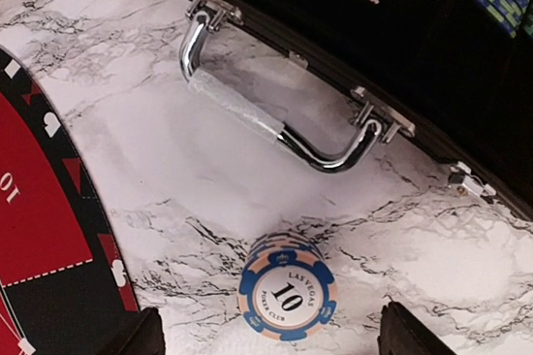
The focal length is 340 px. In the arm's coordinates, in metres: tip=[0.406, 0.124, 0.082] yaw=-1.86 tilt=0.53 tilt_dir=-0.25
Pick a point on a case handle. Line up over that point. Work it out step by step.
Case handle: pixel (206, 20)
Going straight down, the gripper lands at: (273, 294)
Error right in the picture ≈ -0.031 m
Error up in the picture ≈ 0.120 m
Picture right, in the arm's axes = (cos(yaw), sin(yaw)) = (cos(-1.86), sin(-1.86)) = (-0.285, -0.958)
Picture up, in the arm's axes = (-sin(yaw), cos(yaw)) = (0.958, -0.285)
Move = error right × picture right + error up × picture up = -0.031 × (-0.285, -0.958) + 0.120 × (0.958, -0.285) = (0.124, -0.005) m
New position = tip + move = (0.406, 0.124) + (0.124, -0.005) = (0.530, 0.119) m
Distance to move = √(0.124² + (-0.005)²) = 0.124 m
Lined up before moving (within 0.02 m)? 0.124 ≥ 0.02, so no
